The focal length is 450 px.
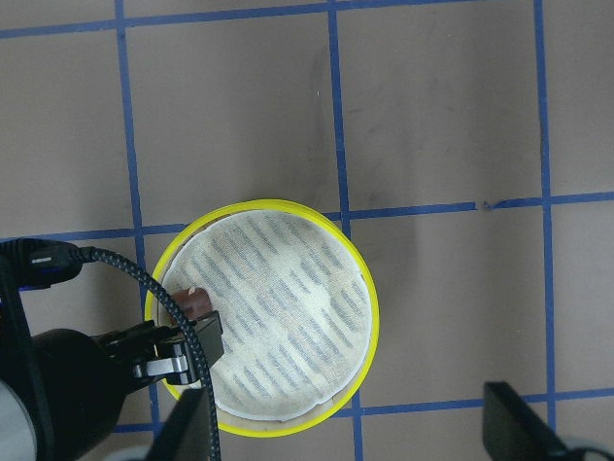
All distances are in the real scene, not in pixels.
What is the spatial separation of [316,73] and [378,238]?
206 millimetres

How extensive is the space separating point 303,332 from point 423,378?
188 mm

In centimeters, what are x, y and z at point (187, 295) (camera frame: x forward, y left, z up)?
(43.3, 11.4, -6.2)

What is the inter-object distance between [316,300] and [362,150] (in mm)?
188

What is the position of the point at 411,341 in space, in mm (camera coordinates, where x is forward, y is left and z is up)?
(542, -126, -134)

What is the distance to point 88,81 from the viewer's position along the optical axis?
1.710 feet

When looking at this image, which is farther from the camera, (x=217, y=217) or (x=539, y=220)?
(x=539, y=220)

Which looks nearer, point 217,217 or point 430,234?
point 217,217

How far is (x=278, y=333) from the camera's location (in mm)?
453

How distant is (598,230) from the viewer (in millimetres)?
527

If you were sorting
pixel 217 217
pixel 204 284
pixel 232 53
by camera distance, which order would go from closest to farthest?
1. pixel 217 217
2. pixel 204 284
3. pixel 232 53

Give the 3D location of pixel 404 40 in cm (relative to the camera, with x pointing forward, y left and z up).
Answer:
(51.4, -11.3, 21.9)

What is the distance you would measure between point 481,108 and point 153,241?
41.6 cm

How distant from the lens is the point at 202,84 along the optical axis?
52.0 centimetres

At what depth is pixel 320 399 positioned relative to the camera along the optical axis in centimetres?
44.9

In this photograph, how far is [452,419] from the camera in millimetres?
548

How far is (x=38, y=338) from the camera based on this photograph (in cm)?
25.4

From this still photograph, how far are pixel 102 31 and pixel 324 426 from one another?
0.54 meters

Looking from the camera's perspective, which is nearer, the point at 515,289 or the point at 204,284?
the point at 204,284

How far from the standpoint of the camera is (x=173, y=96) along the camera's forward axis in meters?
0.52

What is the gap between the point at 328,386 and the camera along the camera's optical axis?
0.45m

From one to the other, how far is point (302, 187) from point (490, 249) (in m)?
0.23

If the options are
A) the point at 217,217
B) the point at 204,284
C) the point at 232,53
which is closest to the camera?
the point at 217,217
